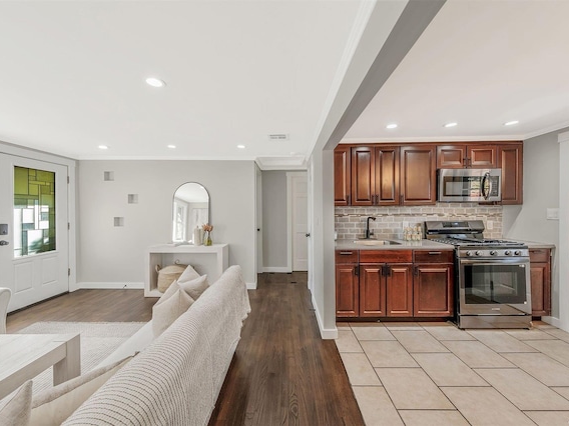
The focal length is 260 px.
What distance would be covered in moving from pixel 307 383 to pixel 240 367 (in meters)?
0.59

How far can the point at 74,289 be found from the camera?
4362 millimetres

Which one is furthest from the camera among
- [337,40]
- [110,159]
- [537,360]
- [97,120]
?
[110,159]

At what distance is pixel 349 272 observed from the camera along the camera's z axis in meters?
3.03

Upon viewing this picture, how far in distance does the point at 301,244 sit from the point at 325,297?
2.90 meters

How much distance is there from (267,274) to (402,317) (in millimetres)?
2961

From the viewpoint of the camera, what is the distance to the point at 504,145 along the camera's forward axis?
333 cm

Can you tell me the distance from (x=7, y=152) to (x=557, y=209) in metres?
6.84

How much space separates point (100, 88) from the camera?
2022 mm

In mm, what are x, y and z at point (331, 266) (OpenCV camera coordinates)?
(501, 575, 2774)

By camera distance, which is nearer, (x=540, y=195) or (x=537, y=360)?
(x=537, y=360)

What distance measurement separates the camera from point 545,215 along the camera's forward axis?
3.06 m

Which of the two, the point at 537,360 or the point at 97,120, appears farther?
the point at 97,120

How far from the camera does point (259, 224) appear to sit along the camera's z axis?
17.8 ft

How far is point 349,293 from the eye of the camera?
304 centimetres

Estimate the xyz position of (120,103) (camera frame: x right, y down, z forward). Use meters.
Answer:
(-1.47, -0.99, 2.31)

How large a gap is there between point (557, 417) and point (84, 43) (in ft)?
12.3

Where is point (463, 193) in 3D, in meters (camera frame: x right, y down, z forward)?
(2.29, -0.25, 3.32)

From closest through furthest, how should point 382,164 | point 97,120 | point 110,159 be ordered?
point 97,120 → point 382,164 → point 110,159

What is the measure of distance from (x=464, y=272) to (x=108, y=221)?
535cm

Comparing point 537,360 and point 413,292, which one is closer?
point 537,360

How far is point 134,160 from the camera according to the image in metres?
4.46

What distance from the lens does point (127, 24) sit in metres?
1.35
